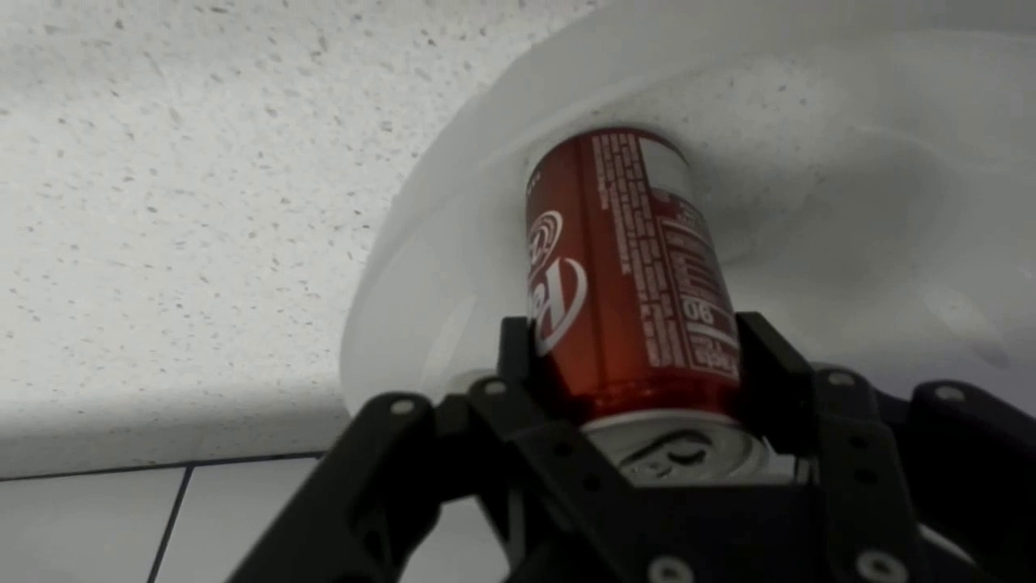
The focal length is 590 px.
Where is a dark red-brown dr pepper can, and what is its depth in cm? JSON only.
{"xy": [634, 330], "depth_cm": 13.7}
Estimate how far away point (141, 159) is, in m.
0.197
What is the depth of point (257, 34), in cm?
16.6
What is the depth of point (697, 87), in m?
0.183
